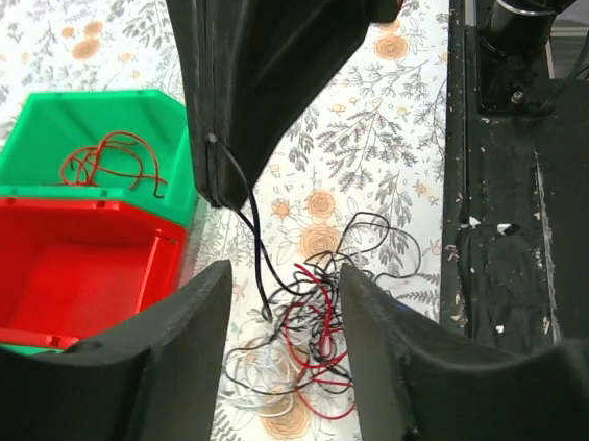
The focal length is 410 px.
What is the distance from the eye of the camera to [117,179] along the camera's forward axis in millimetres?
442

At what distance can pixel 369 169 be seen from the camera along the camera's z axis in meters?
0.411

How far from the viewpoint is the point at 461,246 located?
0.371 metres

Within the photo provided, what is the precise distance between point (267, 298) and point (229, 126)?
27.1 centimetres

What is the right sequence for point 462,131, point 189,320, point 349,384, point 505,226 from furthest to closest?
point 462,131
point 505,226
point 349,384
point 189,320

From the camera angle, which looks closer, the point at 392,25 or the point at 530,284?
the point at 530,284

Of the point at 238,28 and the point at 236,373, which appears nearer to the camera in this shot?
the point at 238,28

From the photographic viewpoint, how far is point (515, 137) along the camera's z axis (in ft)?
1.345

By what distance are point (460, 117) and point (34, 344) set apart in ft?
1.423

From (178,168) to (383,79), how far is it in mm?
247

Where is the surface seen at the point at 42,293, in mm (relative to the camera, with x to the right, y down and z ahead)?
(-247, 72, 393)

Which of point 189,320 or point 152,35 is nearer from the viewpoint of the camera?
point 189,320

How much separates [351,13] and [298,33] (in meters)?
0.024

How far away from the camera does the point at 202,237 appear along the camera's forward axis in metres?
0.401

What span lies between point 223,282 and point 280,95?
6.3 cm

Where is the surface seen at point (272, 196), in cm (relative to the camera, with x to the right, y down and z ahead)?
(-2.2, -2.4, 41.1)

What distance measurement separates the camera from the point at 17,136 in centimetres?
38.3

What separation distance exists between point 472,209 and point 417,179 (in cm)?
5.8

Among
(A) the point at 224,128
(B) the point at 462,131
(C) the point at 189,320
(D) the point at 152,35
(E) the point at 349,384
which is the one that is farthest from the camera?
(D) the point at 152,35

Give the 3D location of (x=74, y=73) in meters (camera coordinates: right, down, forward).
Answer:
(-0.290, -0.194, 0.531)

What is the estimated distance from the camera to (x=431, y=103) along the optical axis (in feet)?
1.436

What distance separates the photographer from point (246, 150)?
0.120 m

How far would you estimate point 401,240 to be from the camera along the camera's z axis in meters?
0.374
